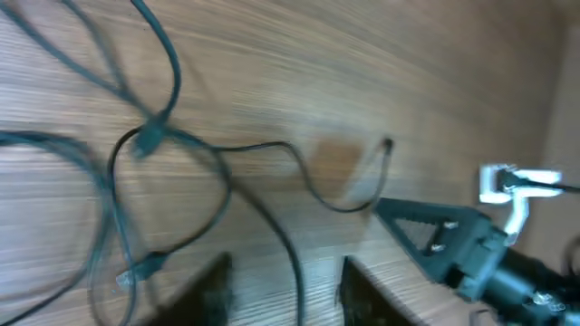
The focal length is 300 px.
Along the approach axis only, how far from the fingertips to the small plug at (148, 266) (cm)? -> ~10 cm
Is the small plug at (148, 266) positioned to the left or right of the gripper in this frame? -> left
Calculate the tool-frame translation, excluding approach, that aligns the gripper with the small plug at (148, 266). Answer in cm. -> left 11 cm / down 10 cm
